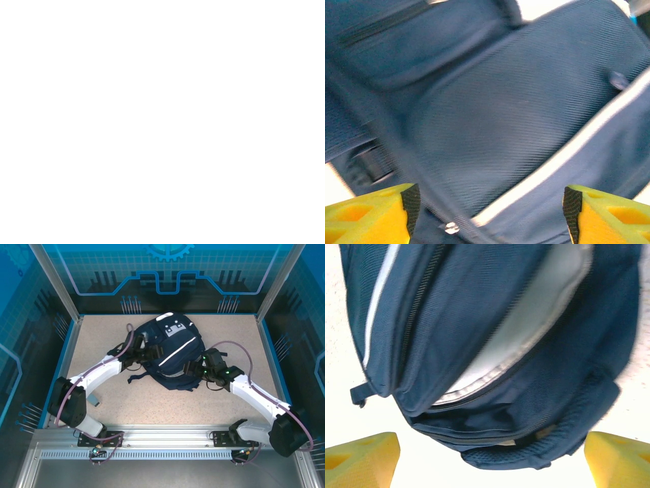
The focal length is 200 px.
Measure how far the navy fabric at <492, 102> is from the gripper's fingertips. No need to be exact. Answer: 7 cm
